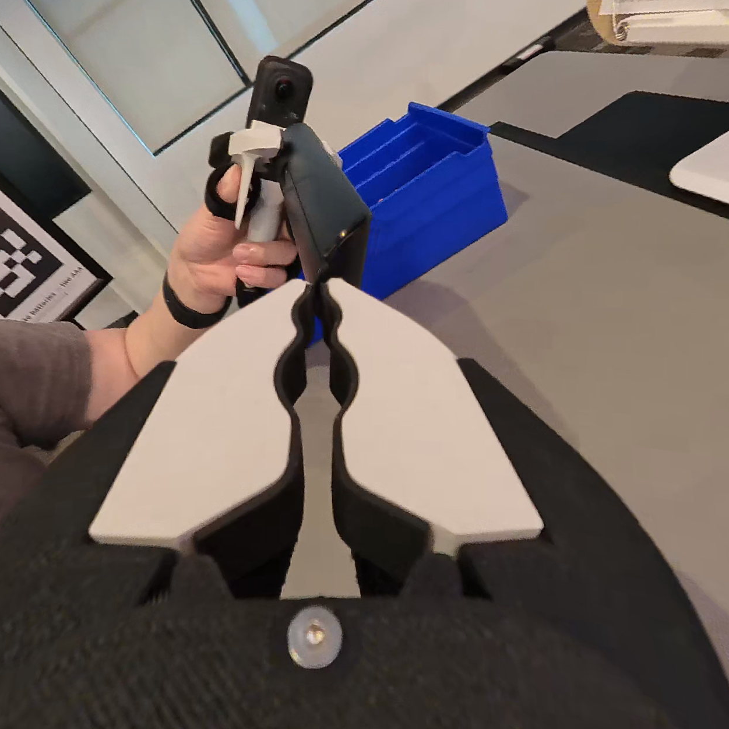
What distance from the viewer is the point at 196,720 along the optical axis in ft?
0.16

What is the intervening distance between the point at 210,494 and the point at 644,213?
43.9 centimetres

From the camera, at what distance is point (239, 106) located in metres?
2.51

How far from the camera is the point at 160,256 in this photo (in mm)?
2707

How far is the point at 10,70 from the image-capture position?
199.8 centimetres

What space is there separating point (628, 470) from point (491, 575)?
25.5 cm

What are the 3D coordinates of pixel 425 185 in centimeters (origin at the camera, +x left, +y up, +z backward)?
(-5.5, 16.9, -42.6)

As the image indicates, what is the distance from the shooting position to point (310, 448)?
0.41m

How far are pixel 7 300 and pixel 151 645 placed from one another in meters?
1.05

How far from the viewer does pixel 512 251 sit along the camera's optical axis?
1.483ft

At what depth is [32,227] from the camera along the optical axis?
0.84 metres

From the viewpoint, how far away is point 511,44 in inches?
105.46

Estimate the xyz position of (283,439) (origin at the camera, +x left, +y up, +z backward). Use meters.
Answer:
(0.014, -0.012, -0.080)

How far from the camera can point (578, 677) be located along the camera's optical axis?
2.10 inches

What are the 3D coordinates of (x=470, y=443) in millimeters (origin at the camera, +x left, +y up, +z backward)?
(-17, -12, -82)
